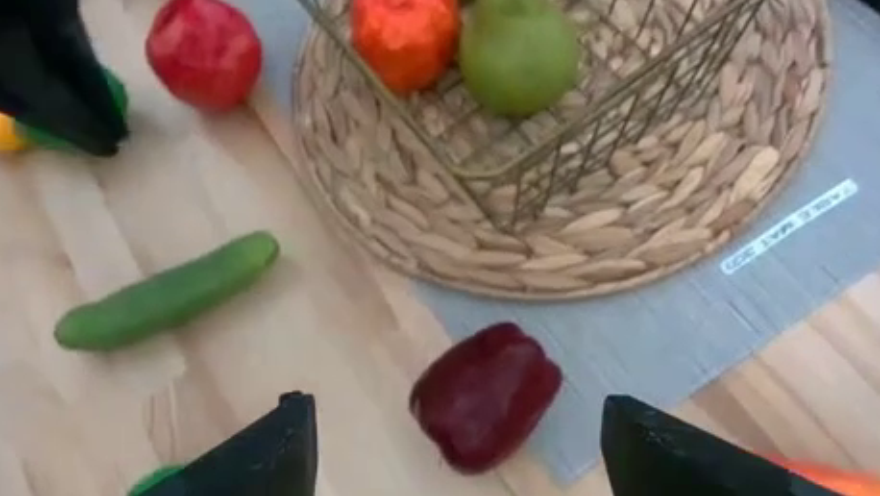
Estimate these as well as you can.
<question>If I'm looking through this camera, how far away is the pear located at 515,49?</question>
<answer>It's about 0.376 m away.</answer>
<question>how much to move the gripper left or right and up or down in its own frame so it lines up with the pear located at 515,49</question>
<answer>You'd move 0.053 m right and 0.074 m up.</answer>
